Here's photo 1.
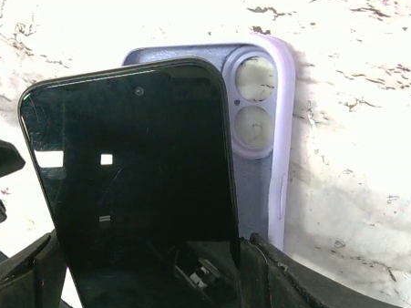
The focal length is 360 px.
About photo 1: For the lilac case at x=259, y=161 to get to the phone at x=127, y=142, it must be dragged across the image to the left.
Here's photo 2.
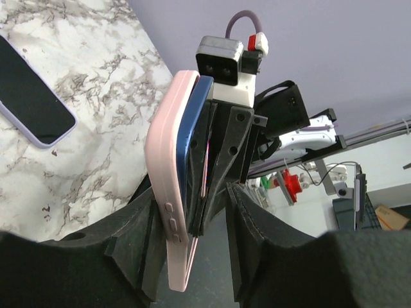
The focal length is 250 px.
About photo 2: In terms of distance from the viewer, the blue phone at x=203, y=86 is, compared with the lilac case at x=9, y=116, closer.
